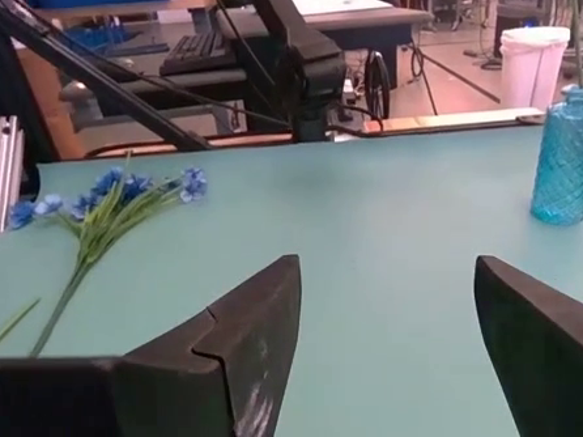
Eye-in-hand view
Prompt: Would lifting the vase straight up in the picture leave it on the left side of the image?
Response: no

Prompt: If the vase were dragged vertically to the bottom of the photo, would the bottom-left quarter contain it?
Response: no

